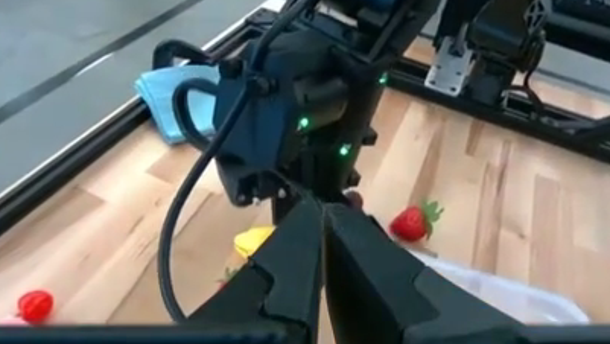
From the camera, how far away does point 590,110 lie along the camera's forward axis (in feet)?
2.143

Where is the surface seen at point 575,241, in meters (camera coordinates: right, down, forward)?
(0.262, 0.066, 0.498)

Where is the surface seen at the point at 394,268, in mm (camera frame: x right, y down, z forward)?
(13, 14, 75)

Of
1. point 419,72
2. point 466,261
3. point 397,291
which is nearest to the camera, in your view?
point 397,291

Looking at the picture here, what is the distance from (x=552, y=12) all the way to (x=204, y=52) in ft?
1.697

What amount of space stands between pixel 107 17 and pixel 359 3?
2396 millimetres

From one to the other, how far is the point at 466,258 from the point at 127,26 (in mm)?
2234

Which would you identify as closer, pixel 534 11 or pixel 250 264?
pixel 250 264

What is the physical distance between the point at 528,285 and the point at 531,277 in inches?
0.53

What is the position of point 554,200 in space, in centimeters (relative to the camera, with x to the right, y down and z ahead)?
(26.3, 2.9, 53.9)

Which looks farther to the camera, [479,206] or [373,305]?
[479,206]

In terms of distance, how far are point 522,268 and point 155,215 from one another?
332 mm

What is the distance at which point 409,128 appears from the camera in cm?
59.5

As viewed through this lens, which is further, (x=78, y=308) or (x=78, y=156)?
(x=78, y=156)

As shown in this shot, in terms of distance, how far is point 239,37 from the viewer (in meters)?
0.662

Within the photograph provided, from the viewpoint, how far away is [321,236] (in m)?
0.091

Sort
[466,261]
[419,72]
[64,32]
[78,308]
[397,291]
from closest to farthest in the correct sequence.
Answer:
[397,291] → [78,308] → [466,261] → [419,72] → [64,32]

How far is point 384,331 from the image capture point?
6.6 centimetres

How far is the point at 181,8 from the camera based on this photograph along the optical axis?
251.0 centimetres

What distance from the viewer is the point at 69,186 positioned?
43.7cm

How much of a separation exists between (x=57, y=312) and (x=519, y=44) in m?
0.546

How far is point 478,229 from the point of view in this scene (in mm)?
491

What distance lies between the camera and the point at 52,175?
17.02 inches
